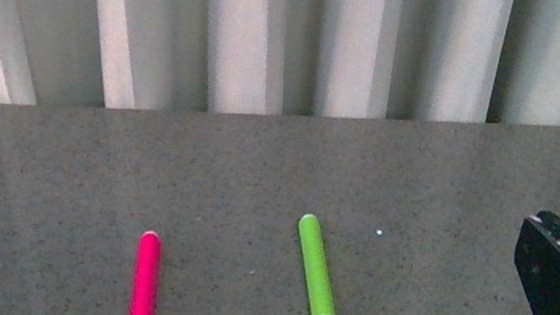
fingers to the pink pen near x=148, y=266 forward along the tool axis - 10 in
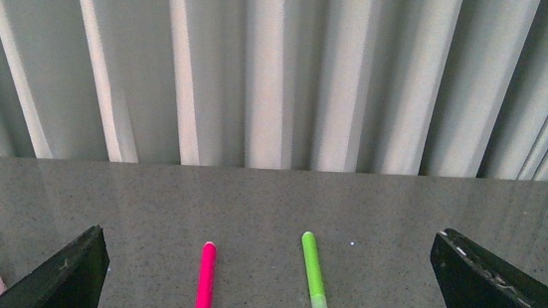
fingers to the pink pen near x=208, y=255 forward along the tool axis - 10 in
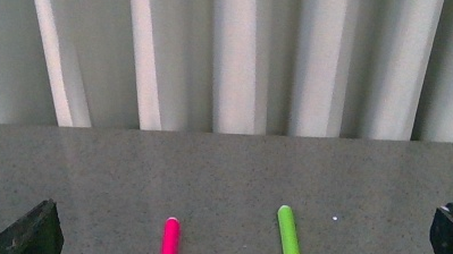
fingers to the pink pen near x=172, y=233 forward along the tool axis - 10 in
